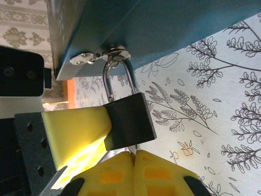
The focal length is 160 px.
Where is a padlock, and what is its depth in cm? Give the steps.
Position in the image: (128, 120)
Edges: (109, 56), (132, 145)
Apparent size = sqrt((132 - 109)**2 + (145 - 56)**2) = 92 px
Physical size ~ 5.5 cm
Depth = focal length * physical size / apparent size = 160 * 5.5 / 92 = 9.6 cm
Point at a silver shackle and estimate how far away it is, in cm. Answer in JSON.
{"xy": [118, 78], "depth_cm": 20.4}
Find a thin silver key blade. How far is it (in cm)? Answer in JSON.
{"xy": [136, 147], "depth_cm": 9.4}
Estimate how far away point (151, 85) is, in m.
0.145
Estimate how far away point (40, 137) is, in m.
0.080
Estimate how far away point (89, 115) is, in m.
0.085
